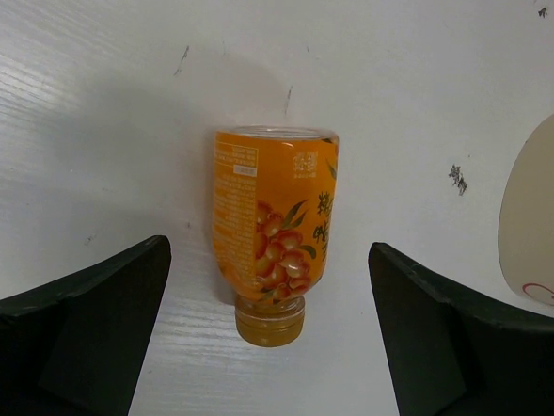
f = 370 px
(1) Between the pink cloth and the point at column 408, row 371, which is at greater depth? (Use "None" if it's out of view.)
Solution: None
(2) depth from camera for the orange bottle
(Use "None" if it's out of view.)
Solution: ~16.9cm
